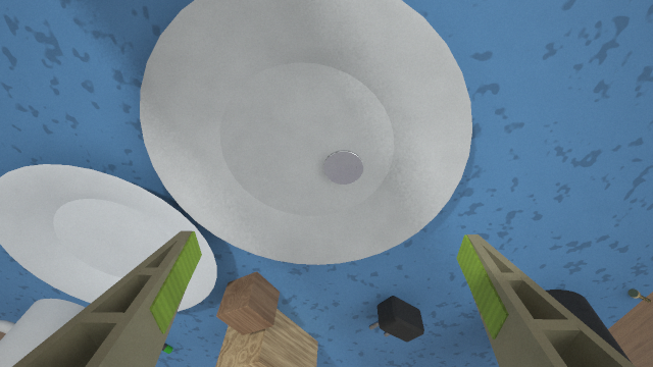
Q1. In the approach direction, what's the distance between the fingertips and the mug located at (34,328)?
[a] 2 centimeters
[b] 6 centimeters
[c] 3 centimeters
A1. b

Q2. Relative to the TCP, is the block located at (249,304) off to the right?
[a] Yes
[b] No
A2. b

Q3. Operator check: the bolt left or right of TCP?
[a] right
[b] left
A3. a

Q4. I'm aiming for the point at (173,55): left or right from here?
[a] left
[b] right
A4. a

Q5. Determine how far the end effector tips are from the coin.
[a] 7 centimeters
[b] 56 centimeters
[c] 29 centimeters
[d] 15 centimeters
A5. a

